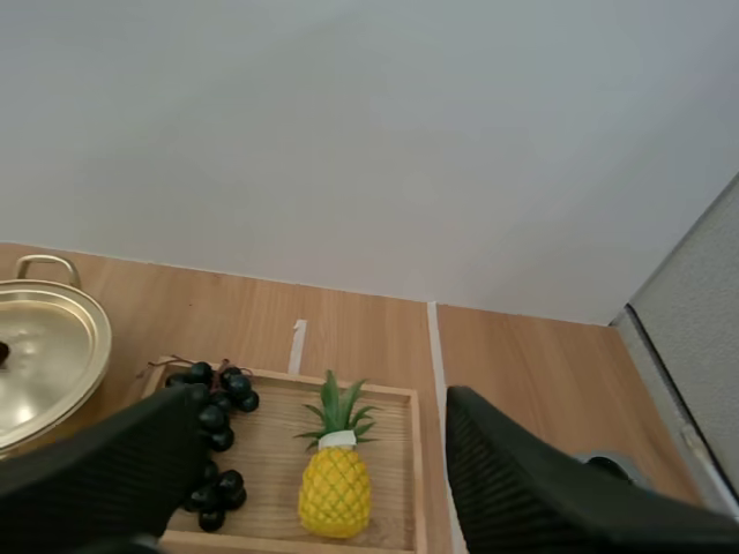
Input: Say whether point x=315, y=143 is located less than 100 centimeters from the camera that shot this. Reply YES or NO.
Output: YES
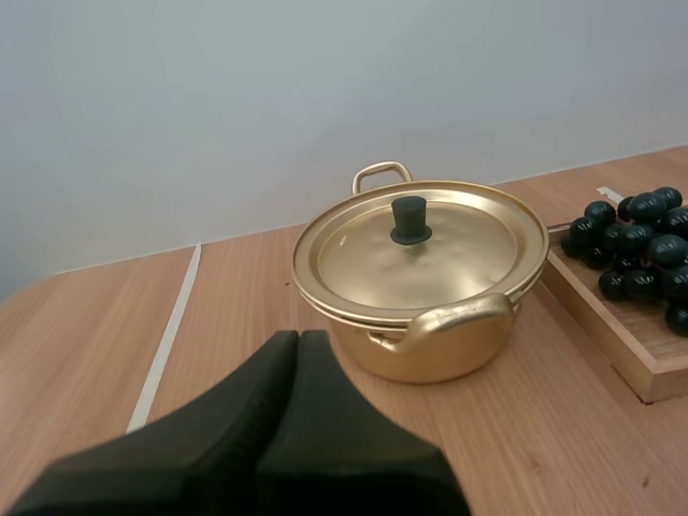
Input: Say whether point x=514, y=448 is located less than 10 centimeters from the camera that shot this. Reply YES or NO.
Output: NO
